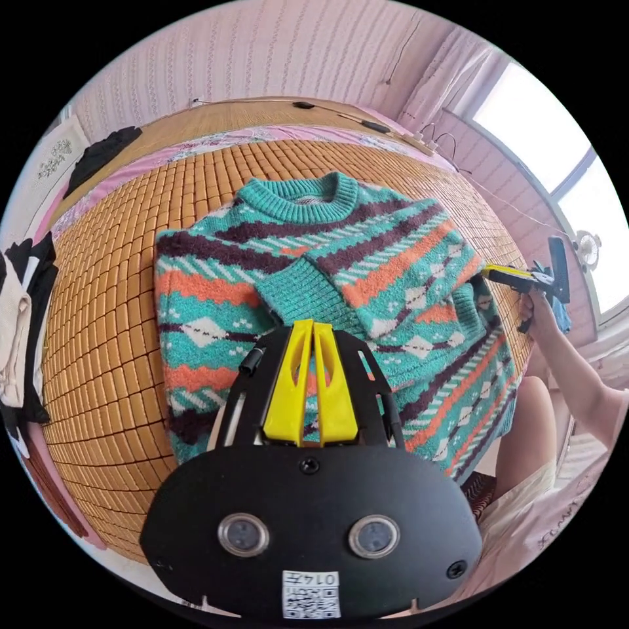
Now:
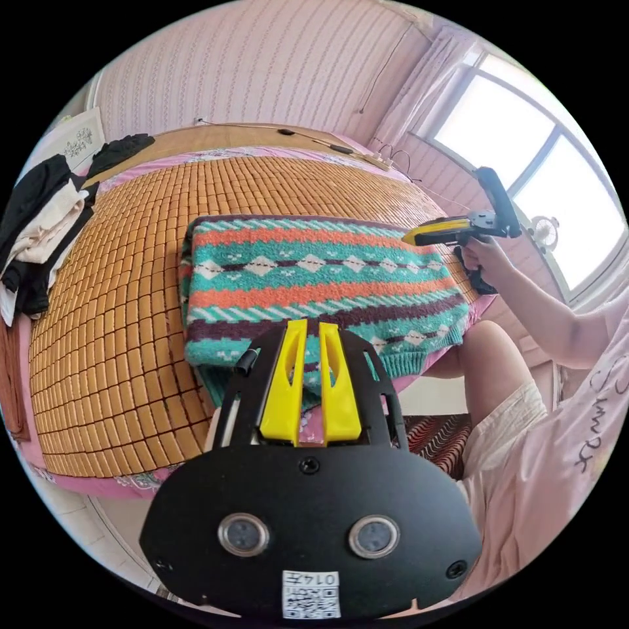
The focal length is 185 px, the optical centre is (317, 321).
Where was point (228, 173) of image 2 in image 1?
[229, 174]
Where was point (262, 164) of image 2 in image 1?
[279, 153]
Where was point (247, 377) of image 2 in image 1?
on the gripper
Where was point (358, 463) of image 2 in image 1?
on the gripper
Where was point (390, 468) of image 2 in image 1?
on the gripper
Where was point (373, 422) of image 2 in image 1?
on the gripper
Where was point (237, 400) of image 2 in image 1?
on the gripper
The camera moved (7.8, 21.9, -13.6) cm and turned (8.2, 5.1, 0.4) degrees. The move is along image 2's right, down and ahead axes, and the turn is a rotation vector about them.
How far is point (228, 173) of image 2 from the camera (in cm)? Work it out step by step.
In image 1: (229, 174)
Lens distortion: too large to triangulate
Estimated depth: about 43.9 cm
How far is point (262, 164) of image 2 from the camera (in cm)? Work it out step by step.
In image 1: (279, 153)
Lens distortion: too large to triangulate
Estimated depth: about 51.6 cm
